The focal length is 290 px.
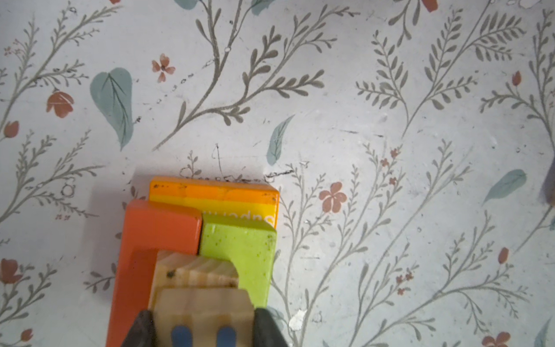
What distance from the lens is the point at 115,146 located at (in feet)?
0.41

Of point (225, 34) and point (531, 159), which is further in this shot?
point (531, 159)

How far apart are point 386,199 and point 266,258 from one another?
0.08 meters

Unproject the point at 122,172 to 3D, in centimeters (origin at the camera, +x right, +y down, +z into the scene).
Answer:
(-7.3, 0.0, 12.6)

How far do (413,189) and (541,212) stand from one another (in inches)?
2.89

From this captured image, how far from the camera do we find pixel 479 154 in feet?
0.60

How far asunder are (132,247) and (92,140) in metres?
0.05

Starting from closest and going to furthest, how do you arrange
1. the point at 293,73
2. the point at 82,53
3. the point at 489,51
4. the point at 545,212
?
the point at 82,53 → the point at 293,73 → the point at 489,51 → the point at 545,212

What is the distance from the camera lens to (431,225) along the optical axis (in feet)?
0.58

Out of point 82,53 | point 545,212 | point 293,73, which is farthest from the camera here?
point 545,212

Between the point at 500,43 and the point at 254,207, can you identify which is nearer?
the point at 254,207

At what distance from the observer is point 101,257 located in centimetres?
12.7

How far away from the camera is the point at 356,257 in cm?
16.7

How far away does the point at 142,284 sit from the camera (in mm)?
106

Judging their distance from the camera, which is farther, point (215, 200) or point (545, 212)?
point (545, 212)

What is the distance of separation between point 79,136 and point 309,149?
0.363ft

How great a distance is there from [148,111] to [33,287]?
0.10m

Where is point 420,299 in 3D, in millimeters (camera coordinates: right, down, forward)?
(72, 62, 181)

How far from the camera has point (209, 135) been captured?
137 mm

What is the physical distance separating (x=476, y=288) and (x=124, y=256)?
18.4 cm

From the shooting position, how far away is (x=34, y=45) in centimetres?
10.8

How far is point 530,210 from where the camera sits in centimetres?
19.5

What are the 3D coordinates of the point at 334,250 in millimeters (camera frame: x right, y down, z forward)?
(26, 36, 163)
